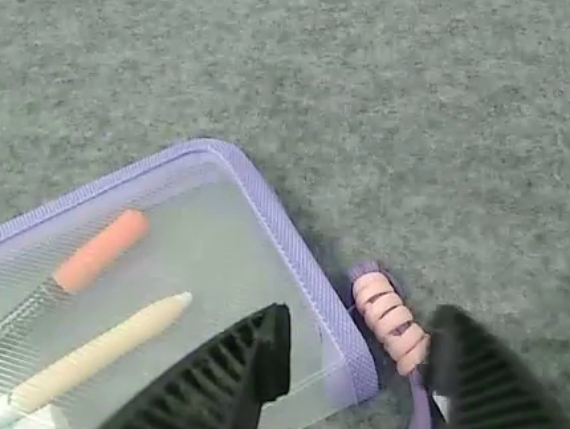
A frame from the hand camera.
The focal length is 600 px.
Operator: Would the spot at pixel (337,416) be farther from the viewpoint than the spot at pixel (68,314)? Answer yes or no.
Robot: no
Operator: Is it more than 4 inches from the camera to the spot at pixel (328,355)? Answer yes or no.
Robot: yes
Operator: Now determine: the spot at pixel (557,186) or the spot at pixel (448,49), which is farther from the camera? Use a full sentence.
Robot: Comparing the spot at pixel (557,186) with the spot at pixel (448,49), the object at greater depth is the spot at pixel (448,49).
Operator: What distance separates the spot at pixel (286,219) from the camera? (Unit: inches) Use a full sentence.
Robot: In camera coordinates, the spot at pixel (286,219) has a depth of 9.7 inches.
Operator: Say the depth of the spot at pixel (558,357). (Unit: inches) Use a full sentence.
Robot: The depth of the spot at pixel (558,357) is 8.6 inches.
